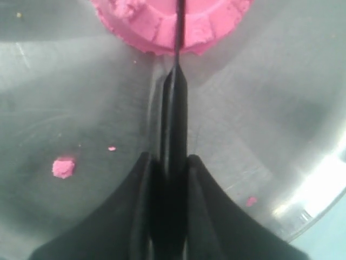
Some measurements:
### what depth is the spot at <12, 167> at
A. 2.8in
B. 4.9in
B. 4.9in

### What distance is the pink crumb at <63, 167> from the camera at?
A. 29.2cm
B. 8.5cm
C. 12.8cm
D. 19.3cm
C. 12.8cm

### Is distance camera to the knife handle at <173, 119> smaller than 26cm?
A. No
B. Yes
B. Yes

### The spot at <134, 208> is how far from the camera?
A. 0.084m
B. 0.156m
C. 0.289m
A. 0.084m

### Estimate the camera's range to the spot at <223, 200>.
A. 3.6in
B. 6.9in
A. 3.6in

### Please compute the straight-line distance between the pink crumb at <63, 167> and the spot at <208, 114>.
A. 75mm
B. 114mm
A. 75mm

